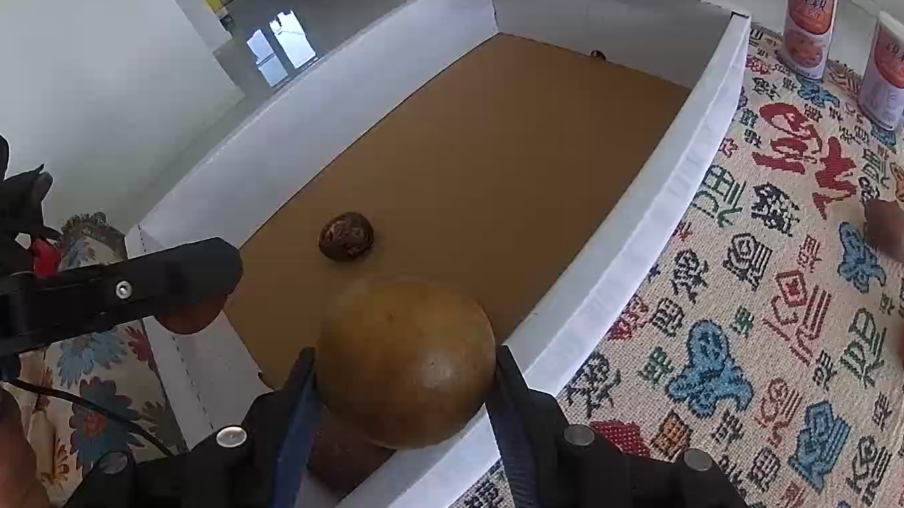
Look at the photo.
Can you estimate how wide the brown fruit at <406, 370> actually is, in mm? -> Something like 47mm.
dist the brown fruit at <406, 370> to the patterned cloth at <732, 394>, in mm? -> 207mm
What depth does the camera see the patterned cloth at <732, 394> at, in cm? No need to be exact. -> It's about 17cm away.
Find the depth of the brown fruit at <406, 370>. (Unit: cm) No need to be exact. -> About 9cm from the camera.
